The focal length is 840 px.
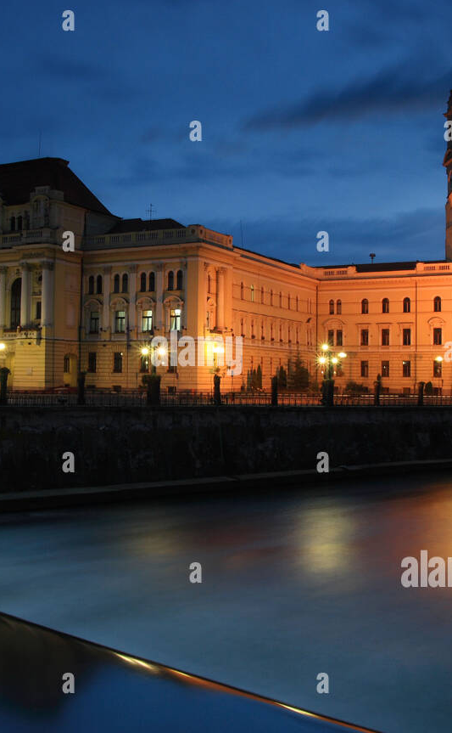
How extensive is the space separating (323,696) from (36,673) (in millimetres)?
3698

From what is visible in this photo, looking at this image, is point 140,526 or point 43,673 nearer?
point 43,673

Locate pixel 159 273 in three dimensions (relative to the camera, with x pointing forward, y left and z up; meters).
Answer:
(71.94, 5.77, 8.00)

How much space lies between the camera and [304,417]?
123ft

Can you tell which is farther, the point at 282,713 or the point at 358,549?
the point at 358,549

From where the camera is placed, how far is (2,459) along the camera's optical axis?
85.7 feet

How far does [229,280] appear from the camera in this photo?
244 ft

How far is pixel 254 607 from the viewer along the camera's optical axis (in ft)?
47.4

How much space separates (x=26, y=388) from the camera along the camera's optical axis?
7303cm

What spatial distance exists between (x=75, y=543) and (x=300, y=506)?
10.1m

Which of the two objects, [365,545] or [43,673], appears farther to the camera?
[365,545]

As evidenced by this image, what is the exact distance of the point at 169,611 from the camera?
14063 mm

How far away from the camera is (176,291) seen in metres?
70.9

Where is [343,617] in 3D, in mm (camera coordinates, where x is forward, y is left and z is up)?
(14001, -1978, -4216)

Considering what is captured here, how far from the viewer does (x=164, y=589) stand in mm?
15721

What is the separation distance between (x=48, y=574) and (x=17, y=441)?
10.4 m

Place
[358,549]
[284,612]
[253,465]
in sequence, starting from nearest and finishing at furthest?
[284,612]
[358,549]
[253,465]

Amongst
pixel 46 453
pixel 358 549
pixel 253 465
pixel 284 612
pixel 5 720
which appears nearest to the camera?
pixel 5 720

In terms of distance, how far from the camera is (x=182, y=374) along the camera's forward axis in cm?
6874

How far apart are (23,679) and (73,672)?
2.23 feet

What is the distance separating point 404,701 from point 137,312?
64.9 meters

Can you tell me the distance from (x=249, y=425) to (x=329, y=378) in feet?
28.8

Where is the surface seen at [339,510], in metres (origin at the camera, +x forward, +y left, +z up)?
(27.48, -3.73, -4.74)
